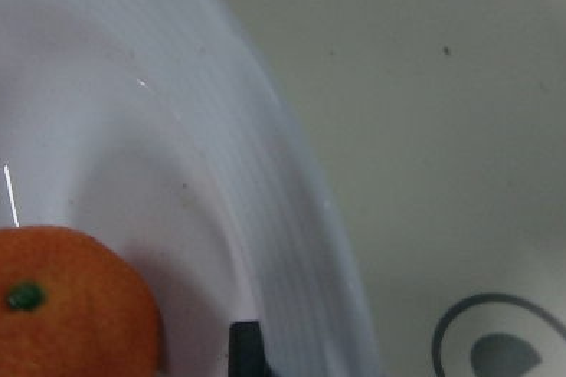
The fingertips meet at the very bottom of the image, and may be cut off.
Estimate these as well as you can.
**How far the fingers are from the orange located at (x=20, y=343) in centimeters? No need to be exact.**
7 centimeters

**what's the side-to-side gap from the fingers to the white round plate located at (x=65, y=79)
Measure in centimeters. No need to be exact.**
6 centimeters to the left

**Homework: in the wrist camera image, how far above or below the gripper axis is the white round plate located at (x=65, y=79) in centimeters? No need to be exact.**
7 centimeters up

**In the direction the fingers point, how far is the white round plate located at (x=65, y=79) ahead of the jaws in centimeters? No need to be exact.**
5 centimeters

